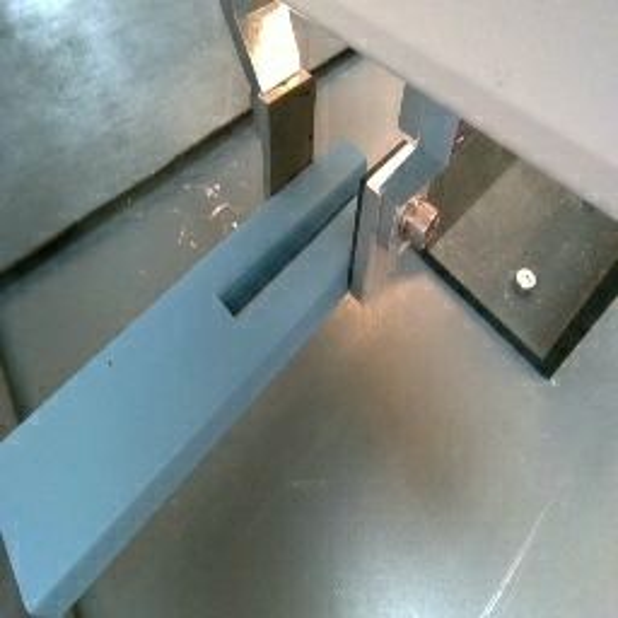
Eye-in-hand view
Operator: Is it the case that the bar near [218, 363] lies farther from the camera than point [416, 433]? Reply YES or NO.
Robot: NO
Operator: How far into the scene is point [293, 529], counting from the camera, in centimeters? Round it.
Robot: The camera is 16 centimeters from point [293, 529].
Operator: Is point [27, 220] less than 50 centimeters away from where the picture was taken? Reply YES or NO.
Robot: YES
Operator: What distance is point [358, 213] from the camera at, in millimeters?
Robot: Roughly 123 millimeters.
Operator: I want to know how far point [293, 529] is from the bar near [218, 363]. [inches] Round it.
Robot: It's about 3 inches.
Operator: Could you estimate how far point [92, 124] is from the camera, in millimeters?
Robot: Around 229 millimeters.
